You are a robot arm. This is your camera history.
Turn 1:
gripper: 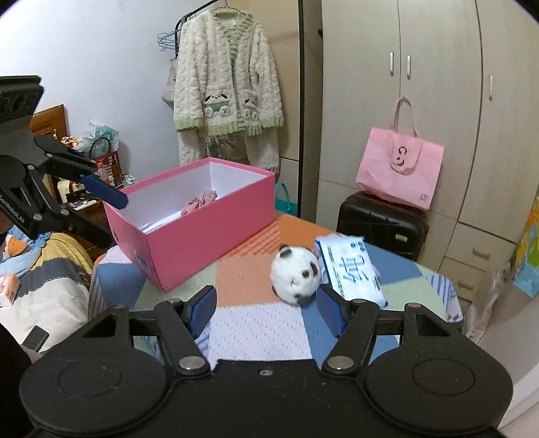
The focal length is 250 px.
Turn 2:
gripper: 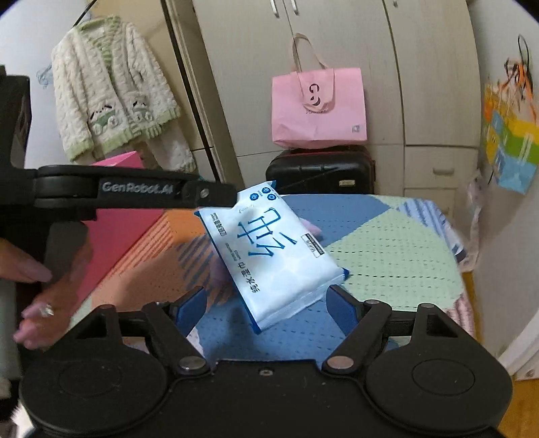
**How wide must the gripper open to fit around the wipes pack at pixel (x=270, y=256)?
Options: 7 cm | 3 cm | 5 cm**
7 cm

